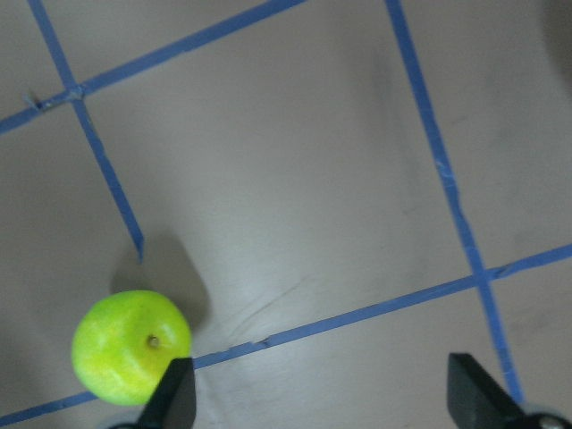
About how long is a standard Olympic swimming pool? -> An Olympic swimming pool is 50 metres long.
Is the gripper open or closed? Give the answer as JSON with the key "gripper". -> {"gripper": "open"}
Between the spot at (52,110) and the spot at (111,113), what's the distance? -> approximately 4.7 cm
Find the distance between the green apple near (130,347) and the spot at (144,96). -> approximately 18.1 cm
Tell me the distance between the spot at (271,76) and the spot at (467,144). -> approximately 14.9 cm
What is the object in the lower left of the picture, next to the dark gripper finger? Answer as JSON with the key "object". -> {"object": "green apple"}
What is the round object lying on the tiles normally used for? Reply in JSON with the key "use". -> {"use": "eating"}
